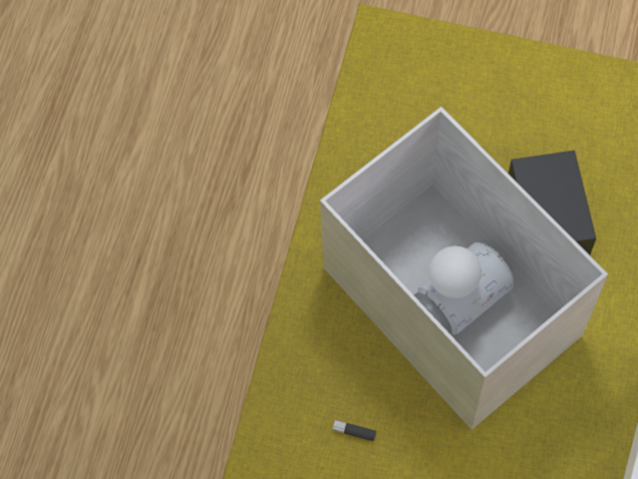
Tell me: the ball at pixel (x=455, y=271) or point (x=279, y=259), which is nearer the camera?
The ball at pixel (x=455, y=271)

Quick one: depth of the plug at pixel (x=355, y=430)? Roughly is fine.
Approx. 2.0 metres

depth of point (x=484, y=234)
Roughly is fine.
Approx. 2.1 metres

